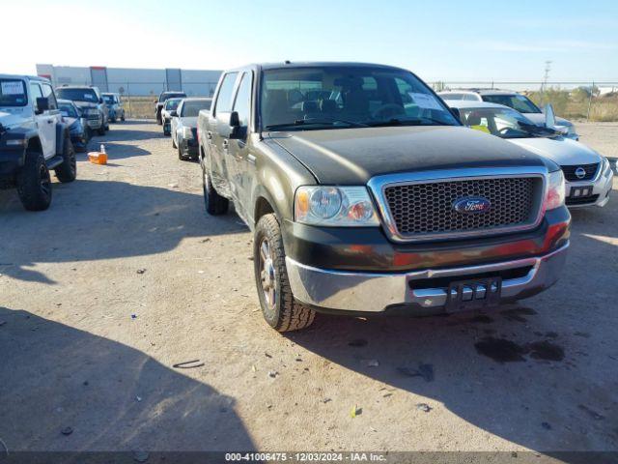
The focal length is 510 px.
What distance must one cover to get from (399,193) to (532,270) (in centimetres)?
98

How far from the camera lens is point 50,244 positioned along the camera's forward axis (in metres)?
6.11

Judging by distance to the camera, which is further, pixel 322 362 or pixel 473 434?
pixel 322 362

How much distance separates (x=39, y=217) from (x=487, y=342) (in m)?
6.47

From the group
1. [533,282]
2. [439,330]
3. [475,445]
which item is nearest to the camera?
[475,445]

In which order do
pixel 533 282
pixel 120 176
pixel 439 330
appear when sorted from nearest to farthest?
pixel 533 282, pixel 439 330, pixel 120 176

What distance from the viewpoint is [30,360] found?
3436 millimetres

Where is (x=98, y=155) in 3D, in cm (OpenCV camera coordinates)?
(-528, -192, 1280)

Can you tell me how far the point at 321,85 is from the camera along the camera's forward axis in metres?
4.49

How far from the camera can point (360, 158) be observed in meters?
3.16

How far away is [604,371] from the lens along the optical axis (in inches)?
127

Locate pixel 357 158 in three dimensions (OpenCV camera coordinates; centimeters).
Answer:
(30, -46, 316)

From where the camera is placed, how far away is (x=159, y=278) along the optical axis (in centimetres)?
496

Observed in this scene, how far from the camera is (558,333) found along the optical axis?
3.75 metres

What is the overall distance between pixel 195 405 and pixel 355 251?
4.19ft

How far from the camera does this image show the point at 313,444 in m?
2.63

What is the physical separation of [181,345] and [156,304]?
2.81ft

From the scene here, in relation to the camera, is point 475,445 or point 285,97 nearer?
point 475,445

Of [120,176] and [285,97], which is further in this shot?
[120,176]

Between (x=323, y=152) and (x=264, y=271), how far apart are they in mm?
990

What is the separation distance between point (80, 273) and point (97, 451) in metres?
2.92

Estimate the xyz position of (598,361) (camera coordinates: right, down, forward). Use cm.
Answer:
(190, 85, 336)

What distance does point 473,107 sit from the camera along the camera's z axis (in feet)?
28.7
